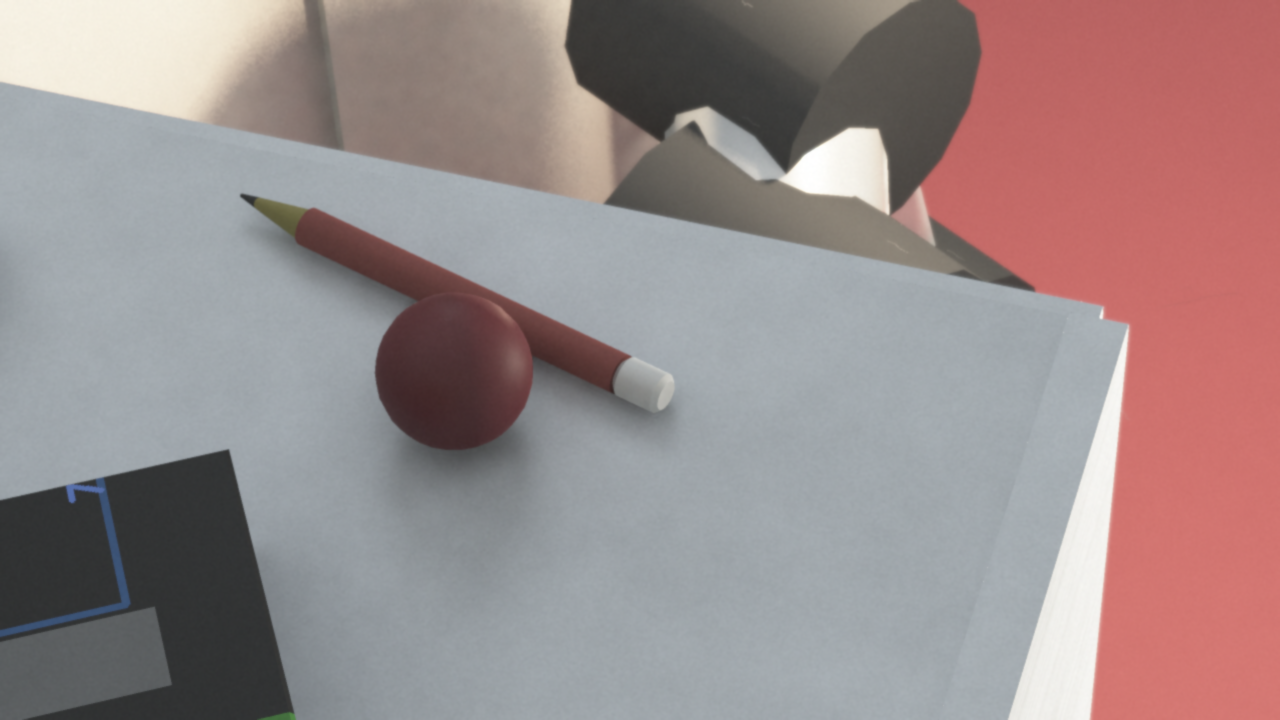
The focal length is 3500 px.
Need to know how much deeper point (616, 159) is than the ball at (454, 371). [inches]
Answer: Point (616, 159) sits 28.7 inches further back.
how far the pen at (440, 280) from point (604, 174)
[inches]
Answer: I get 27.5 inches.
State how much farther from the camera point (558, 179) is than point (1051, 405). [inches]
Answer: Close to 27.7 inches.
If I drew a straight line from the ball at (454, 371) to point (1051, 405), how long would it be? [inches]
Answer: 4.2 inches or so.
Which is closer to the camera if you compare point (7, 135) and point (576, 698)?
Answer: Point (576, 698) is nearer.
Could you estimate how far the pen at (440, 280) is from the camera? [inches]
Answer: 25.0 inches from the camera.
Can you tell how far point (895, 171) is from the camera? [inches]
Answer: I'd say 43.2 inches.
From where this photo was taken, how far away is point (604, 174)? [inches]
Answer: Estimated at 52.4 inches.
